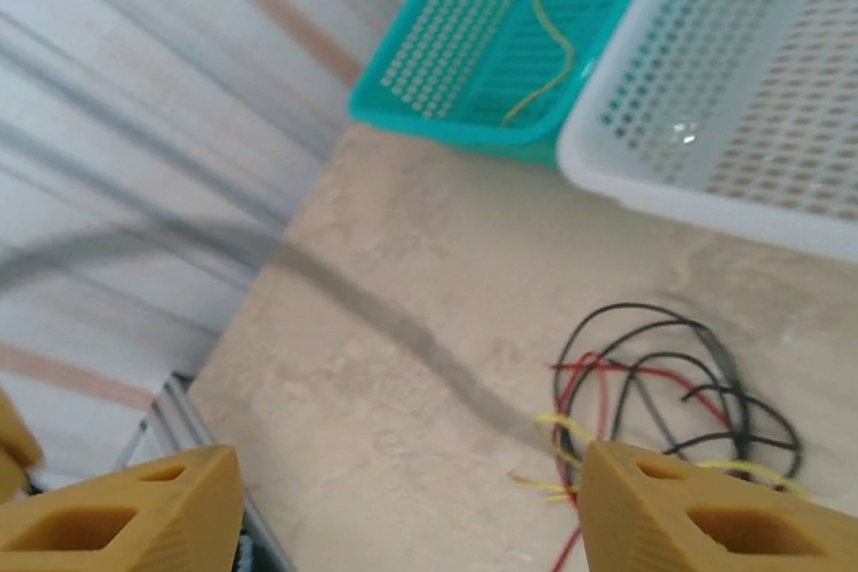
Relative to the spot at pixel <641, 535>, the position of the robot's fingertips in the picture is higher.
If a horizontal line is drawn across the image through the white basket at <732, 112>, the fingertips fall below it.
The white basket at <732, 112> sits 0.40 m from the gripper's fingertips.
